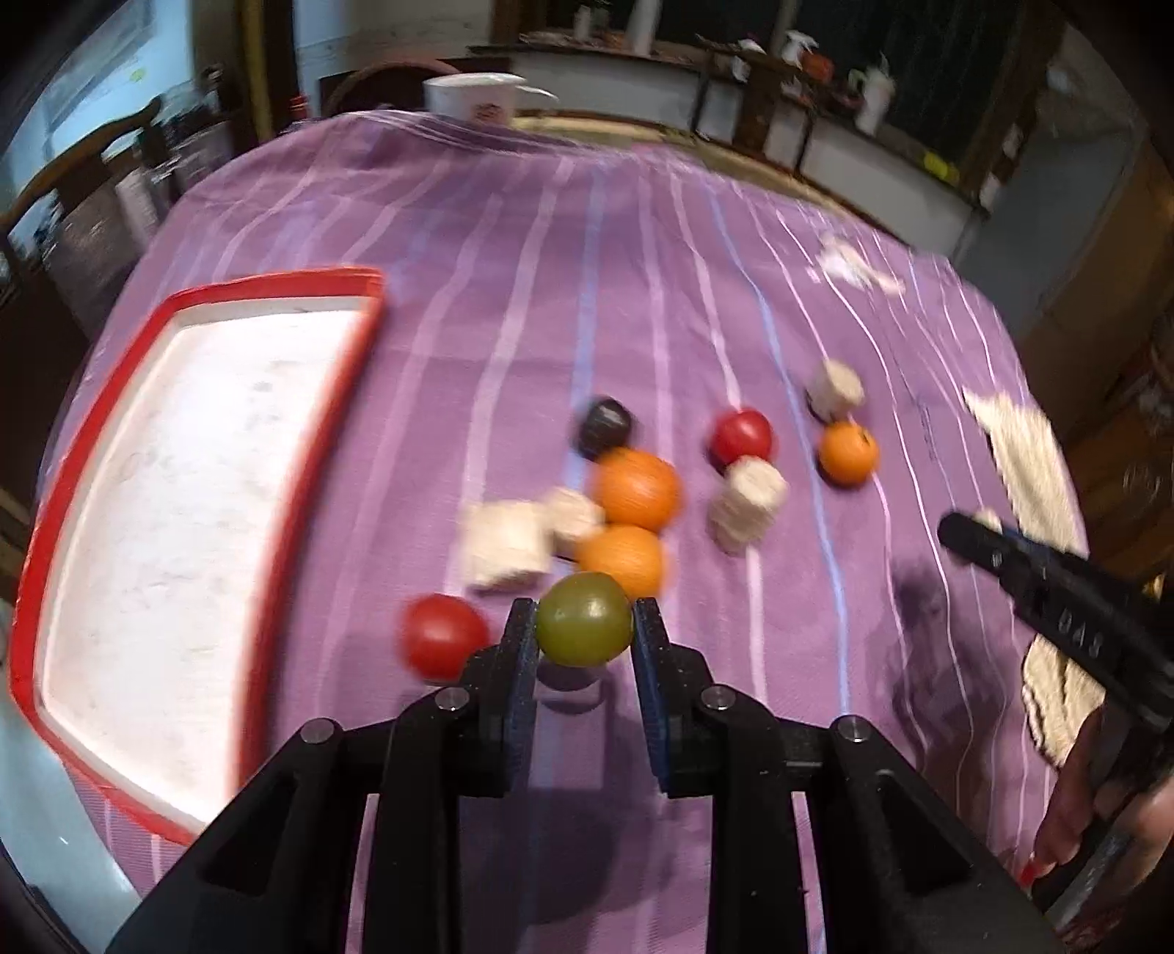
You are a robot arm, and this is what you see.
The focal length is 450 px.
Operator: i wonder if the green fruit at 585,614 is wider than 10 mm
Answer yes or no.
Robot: yes
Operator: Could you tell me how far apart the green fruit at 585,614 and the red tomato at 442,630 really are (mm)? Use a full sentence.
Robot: The segment joining the green fruit at 585,614 and the red tomato at 442,630 has a length of 54 mm.
